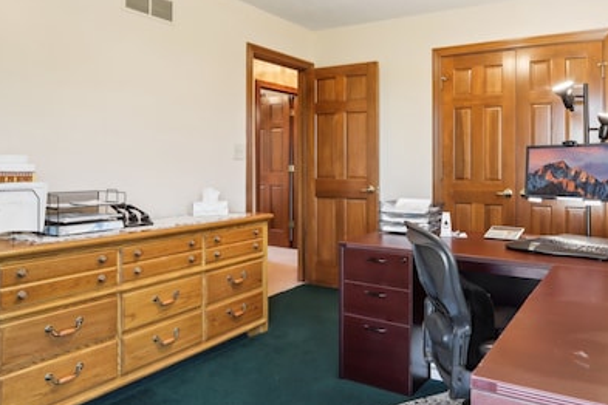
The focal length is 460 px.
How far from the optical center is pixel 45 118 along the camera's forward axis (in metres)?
2.69

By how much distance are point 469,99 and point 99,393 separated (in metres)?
3.25

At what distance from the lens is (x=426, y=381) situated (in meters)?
2.55

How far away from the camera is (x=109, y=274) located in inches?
97.1

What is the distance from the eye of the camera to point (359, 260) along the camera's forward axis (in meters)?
2.49

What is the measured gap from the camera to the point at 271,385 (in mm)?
2649

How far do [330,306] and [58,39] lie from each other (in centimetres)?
272

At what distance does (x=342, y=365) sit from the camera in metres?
2.64

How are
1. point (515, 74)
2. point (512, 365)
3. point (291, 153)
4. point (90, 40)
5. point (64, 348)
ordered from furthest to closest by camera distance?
1. point (291, 153)
2. point (515, 74)
3. point (90, 40)
4. point (64, 348)
5. point (512, 365)

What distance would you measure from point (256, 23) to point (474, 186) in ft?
7.69

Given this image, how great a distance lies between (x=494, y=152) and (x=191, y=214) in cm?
244

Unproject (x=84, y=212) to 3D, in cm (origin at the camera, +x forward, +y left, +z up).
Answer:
(259, 113, -4)

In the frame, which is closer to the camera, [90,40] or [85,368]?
[85,368]

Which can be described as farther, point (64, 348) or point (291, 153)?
point (291, 153)

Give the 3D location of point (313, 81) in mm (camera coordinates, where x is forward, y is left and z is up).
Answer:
(4567, -109, 1243)

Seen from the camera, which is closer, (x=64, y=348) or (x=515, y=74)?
(x=64, y=348)

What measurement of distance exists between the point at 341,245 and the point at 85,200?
145 centimetres

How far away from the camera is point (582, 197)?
6.76 ft

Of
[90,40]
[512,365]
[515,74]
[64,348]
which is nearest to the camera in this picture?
[512,365]

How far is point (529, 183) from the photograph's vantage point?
2273mm

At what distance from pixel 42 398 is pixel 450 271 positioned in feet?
6.14

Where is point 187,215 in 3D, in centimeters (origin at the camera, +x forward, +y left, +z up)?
(344, 81, -8)

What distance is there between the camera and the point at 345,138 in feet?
14.4
